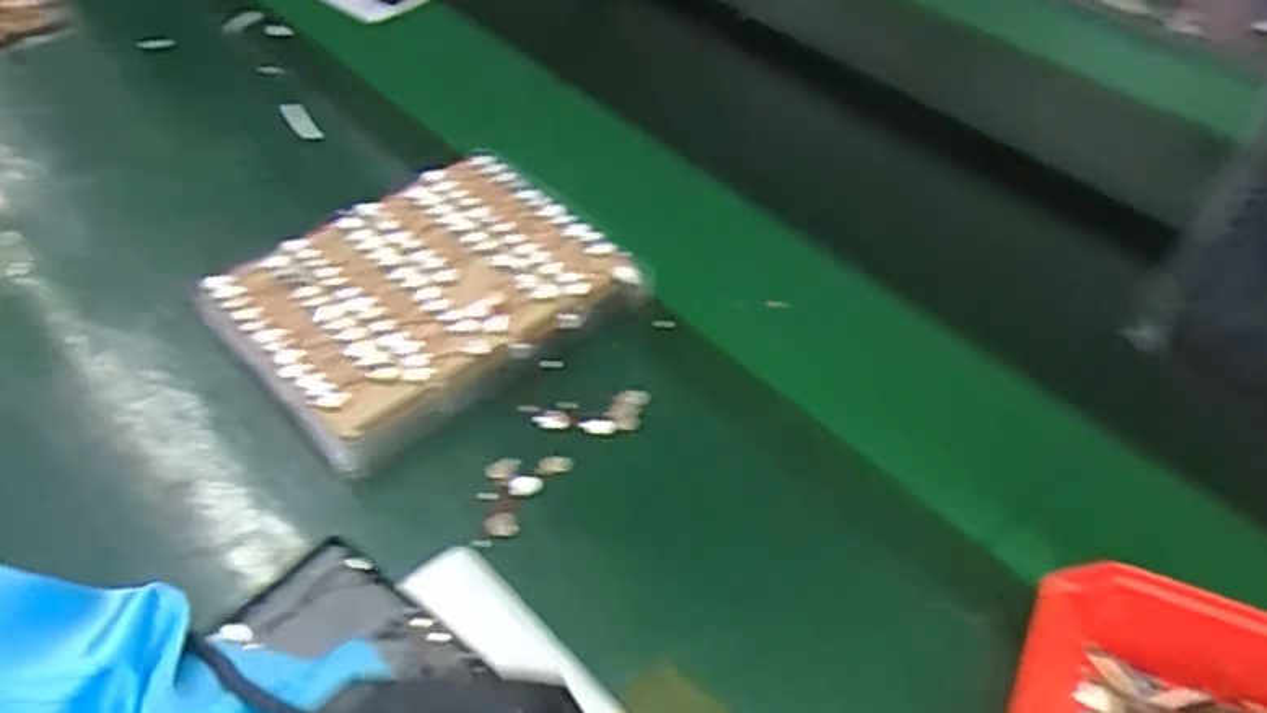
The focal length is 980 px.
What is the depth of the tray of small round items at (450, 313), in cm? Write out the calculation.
Edges: (266, 387), (561, 200)
Real size ≈ 20.8 cm
Size in the image = sqrt((561 - 266)^2 + (387 - 200)^2) = 349 px
Depth = focal length * real size / size in the image = 980 * 20.8 / 349 = 58.4 cm
